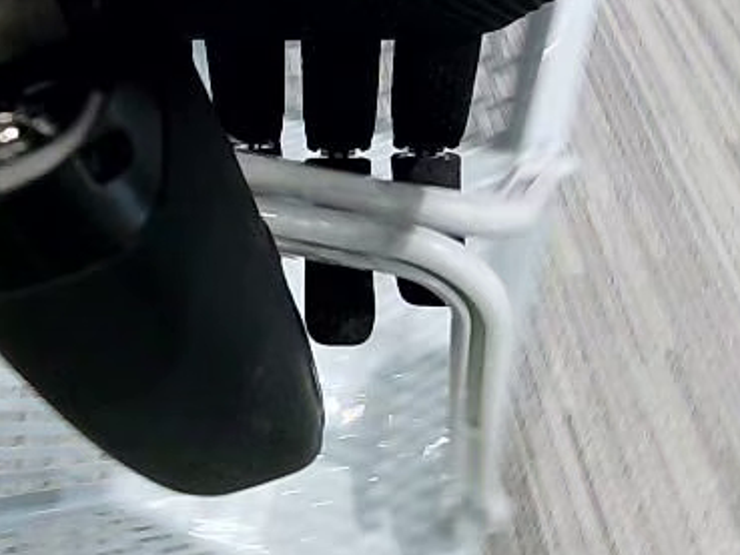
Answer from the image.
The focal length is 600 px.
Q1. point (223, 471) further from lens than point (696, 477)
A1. No

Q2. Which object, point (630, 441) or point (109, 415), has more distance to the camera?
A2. My answer is point (630, 441).

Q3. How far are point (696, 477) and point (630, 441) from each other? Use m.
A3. My estimate is 0.069m.

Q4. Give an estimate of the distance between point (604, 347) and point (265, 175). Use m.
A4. Approximately 0.680m.

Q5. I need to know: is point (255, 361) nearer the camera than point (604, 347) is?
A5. Yes

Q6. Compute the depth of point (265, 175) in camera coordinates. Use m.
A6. About 0.103m from the camera.

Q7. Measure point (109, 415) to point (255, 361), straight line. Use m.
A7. I'd say 0.018m.

